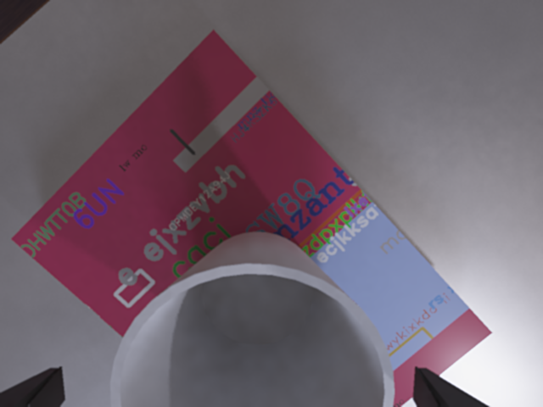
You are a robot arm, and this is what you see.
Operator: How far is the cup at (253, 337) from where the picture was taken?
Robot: 0.206 m
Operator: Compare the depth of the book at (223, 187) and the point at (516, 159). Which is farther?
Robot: the point at (516, 159)
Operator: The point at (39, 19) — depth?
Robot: 0.209 m
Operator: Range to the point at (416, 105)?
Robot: 0.221 m
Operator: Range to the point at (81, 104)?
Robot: 0.218 m
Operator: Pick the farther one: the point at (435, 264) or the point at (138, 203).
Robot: the point at (435, 264)
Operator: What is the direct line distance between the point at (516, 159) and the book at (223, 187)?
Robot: 0.162 m
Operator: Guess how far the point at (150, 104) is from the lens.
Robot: 0.187 m
